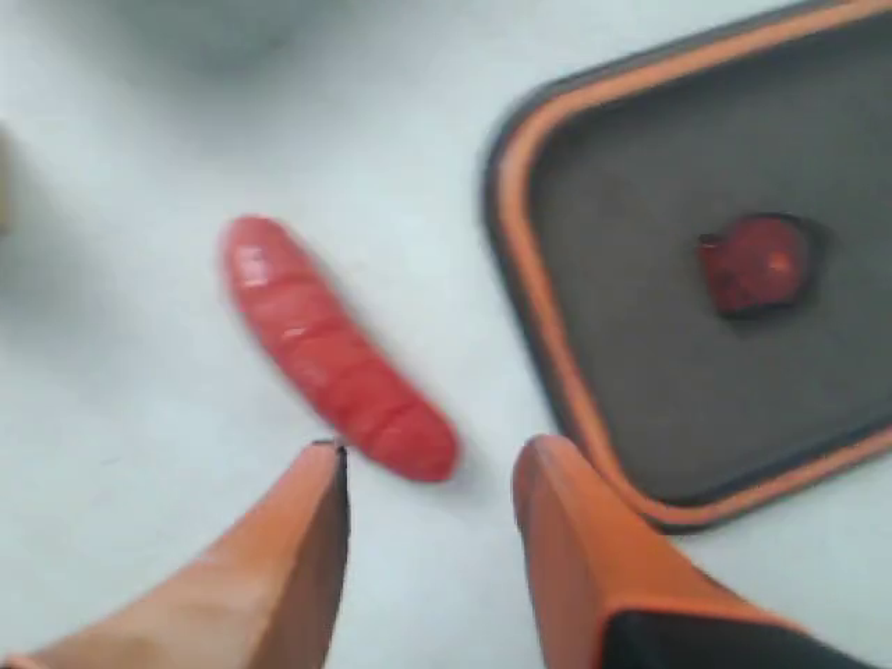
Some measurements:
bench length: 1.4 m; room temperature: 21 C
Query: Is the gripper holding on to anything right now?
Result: No, it doesn't appear to be.
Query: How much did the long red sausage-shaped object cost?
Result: Can't tell from the photo.
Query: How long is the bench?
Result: The bench is 1.4 m long.
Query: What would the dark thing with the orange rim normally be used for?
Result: It looks like a tray, which is normally used for holding or carrying things.
Query: From the tips of the fingers, how far forward along the approach axis is the spot at (655, 319), in centimeters? Just the number.
Result: 11.7
